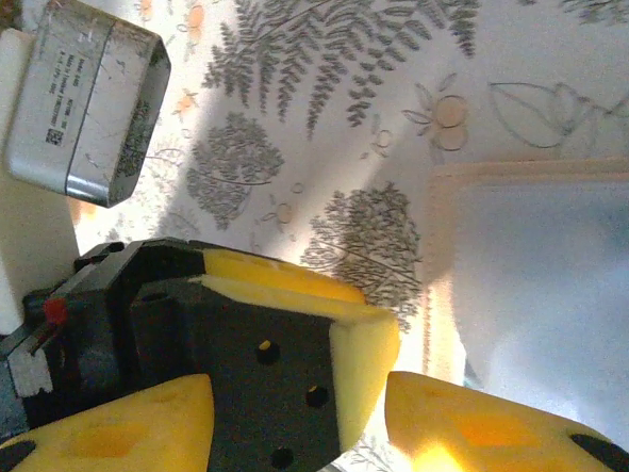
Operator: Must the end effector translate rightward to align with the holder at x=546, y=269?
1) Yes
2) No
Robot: 1
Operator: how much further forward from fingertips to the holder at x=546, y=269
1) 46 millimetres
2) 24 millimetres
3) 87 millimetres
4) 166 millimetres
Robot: 2
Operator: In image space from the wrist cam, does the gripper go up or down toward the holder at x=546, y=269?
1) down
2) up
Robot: 2
